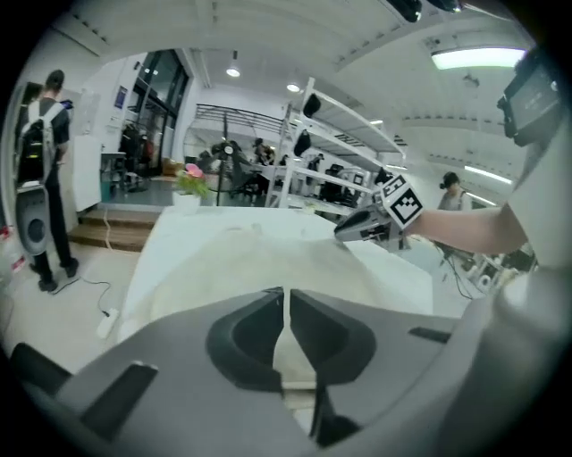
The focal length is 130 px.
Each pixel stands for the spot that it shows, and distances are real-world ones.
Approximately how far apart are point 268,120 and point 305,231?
25.119 ft

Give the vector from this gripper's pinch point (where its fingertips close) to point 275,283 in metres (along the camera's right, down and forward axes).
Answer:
(-0.024, 0.042, 0.099)

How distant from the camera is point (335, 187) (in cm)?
292.4

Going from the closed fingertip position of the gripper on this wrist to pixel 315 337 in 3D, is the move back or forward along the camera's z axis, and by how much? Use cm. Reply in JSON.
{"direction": "back", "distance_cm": 3.6}

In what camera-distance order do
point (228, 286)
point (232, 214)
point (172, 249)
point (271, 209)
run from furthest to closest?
point (271, 209) > point (232, 214) > point (172, 249) > point (228, 286)

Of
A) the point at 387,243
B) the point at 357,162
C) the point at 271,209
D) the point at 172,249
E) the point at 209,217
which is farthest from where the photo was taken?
the point at 357,162

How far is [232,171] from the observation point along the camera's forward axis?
4.120 feet

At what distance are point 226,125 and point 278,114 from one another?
21.881ft

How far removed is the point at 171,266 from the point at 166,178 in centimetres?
516.4

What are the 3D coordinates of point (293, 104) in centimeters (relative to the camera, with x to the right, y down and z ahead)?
(10.3, -160.0, 142.8)

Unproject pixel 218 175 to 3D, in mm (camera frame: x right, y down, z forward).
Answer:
(-663, -494, 1204)

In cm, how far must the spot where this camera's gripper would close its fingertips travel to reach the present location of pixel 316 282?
13.6

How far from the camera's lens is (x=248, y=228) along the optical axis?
38.9cm

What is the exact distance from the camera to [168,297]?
0.130m

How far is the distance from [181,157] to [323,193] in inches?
234.26

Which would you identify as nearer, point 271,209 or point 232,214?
point 232,214

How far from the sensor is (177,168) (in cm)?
414.7

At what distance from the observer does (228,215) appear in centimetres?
44.6

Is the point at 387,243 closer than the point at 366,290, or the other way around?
the point at 366,290

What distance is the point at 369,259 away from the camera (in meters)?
0.353

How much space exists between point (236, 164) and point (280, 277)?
4.341ft

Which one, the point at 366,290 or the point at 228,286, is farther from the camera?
the point at 366,290

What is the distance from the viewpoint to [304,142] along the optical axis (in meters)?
1.153

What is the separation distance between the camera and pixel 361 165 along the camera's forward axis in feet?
6.797

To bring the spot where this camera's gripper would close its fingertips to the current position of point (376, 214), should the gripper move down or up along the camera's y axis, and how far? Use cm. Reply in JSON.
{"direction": "up", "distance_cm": 7.6}

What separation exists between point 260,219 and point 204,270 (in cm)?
30.8

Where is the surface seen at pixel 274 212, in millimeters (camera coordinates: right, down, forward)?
(-50, -57, 603)
